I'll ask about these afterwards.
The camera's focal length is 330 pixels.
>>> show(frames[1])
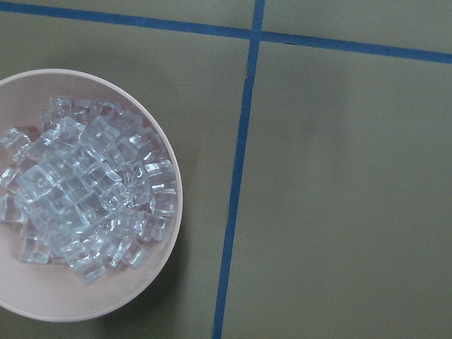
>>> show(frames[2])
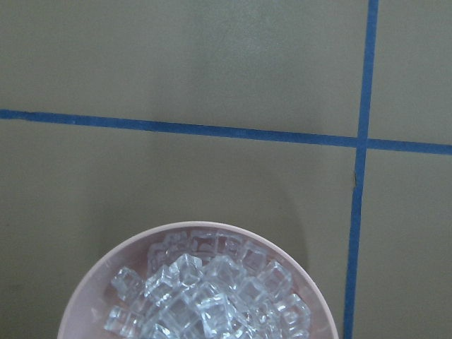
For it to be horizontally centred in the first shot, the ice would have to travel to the right.
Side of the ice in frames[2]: left.
